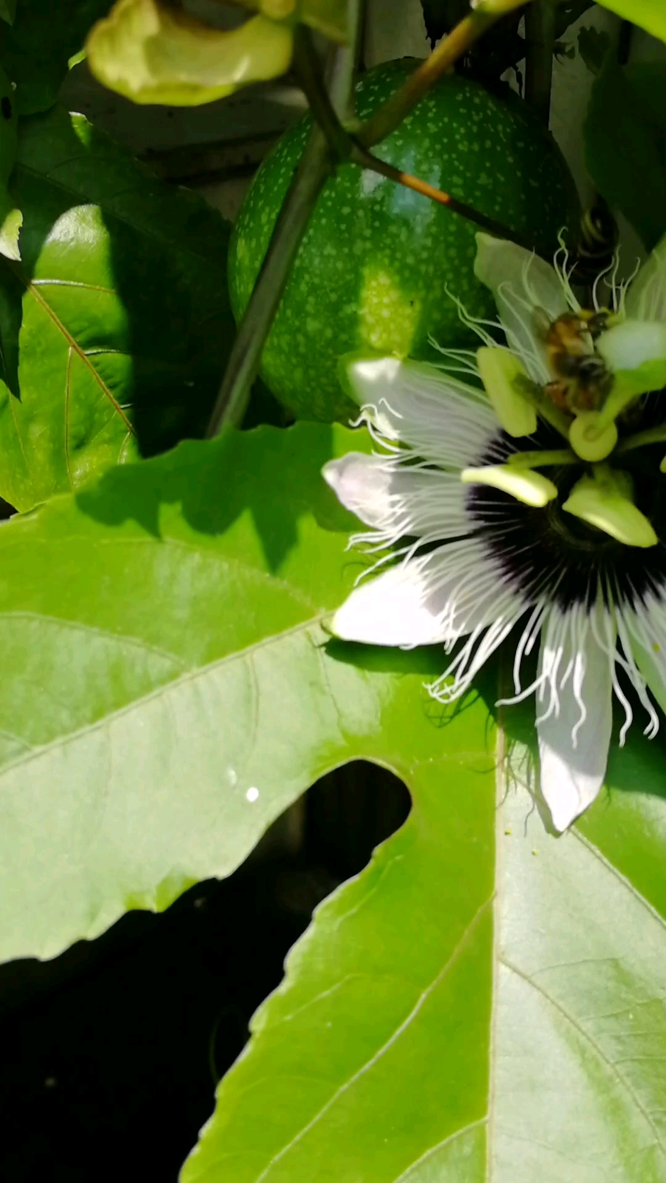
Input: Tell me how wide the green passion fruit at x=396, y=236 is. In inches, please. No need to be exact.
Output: Probably around 2 inches.
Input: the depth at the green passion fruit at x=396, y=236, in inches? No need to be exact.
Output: That's 9 inches.
